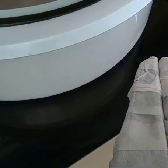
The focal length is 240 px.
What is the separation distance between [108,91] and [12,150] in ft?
0.396

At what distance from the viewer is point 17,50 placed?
169 millimetres

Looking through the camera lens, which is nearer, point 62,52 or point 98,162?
point 62,52

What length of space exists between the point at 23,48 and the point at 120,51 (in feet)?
0.425

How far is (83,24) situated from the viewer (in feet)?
0.567

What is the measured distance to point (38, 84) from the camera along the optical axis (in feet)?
0.812

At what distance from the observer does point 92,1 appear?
0.596 feet

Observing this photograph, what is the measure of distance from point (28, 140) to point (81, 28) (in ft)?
0.503

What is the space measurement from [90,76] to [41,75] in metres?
0.060

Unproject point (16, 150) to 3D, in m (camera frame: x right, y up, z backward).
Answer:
(-0.067, -0.069, -0.271)

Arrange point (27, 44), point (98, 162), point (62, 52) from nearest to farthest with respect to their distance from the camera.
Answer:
point (27, 44) < point (62, 52) < point (98, 162)

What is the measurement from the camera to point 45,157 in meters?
0.265

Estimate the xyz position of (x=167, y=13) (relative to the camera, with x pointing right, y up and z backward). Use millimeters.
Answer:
(123, 106, -339)

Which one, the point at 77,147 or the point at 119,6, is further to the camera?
the point at 77,147

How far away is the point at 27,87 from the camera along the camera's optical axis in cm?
24.7

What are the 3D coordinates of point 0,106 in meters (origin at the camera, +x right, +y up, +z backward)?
(-0.088, -0.025, -0.290)

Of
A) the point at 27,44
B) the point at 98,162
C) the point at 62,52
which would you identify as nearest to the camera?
the point at 27,44

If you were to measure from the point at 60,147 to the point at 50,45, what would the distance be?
13.5 cm

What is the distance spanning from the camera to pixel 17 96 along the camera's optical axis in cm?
26.6

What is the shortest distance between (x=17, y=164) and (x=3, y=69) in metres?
0.107

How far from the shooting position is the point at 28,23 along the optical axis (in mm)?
175

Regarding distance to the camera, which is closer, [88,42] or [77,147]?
[88,42]

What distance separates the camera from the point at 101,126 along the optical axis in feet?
0.900
